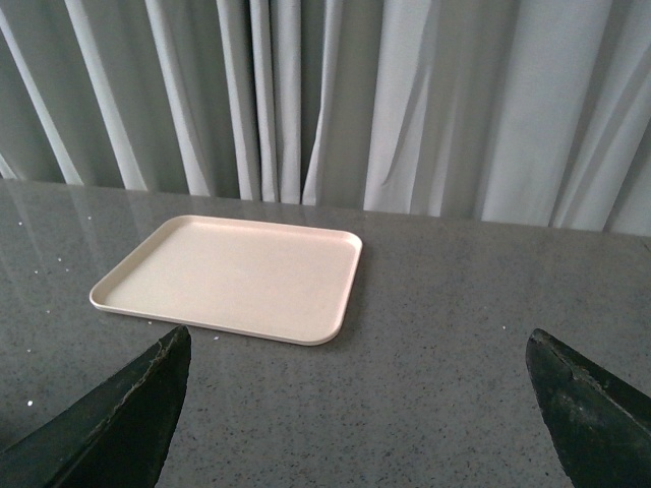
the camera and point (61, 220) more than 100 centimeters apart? No
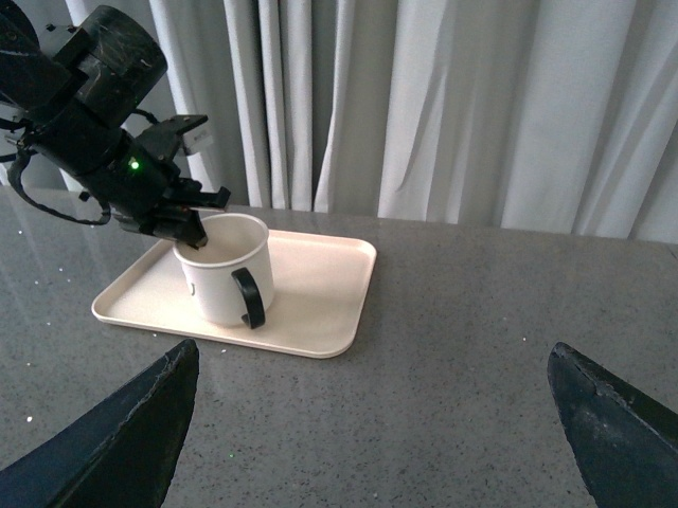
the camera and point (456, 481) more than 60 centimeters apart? No
